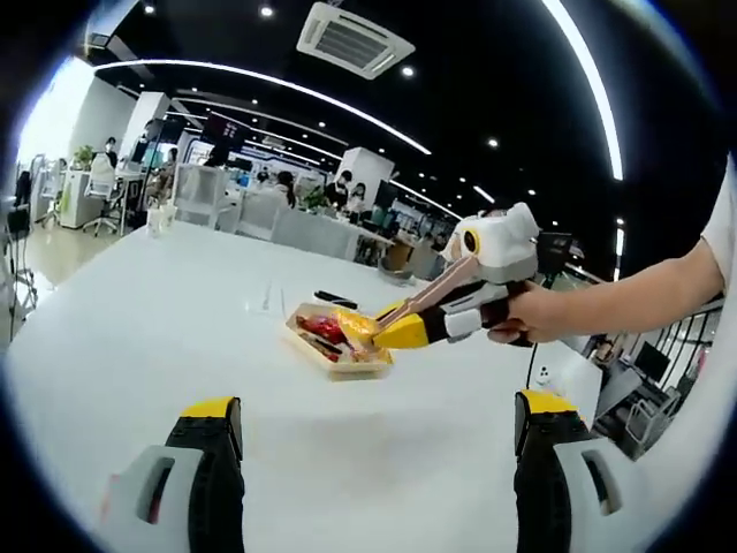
**Find the real distance, not the image one, between the packet located at (359,325) and the beige container located at (348,372). (Unit: cm) Leave out the unit.**
19.7

**What's the 3D distance point (540,410) to point (230,122), in cm? Leave out the unit.**
310.6

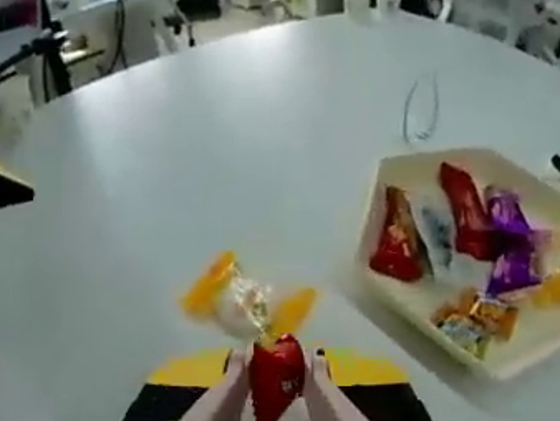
**Find the real distance, not the image one, between the tray located at (405,324) and point (310,209). (Unit: cm) Leave out the unit.**
12.3

**What's the 3D distance the yellow-wrapped candy located at (247,302) to the red candy located at (275,377), in cm? Leave out the unit.**
9.3

